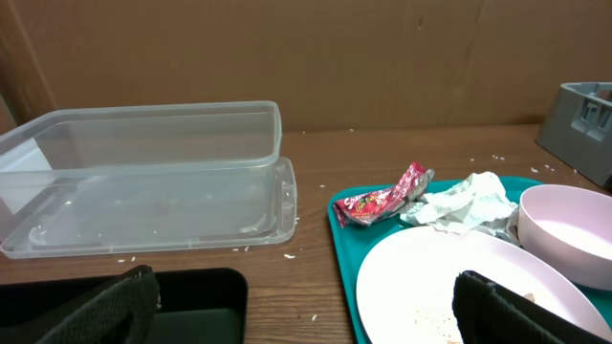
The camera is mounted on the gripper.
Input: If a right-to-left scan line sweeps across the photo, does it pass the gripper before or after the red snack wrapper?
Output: After.
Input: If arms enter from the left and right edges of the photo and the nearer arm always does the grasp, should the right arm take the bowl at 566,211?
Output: Yes.
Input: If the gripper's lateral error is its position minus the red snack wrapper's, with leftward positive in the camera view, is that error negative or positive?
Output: Positive.
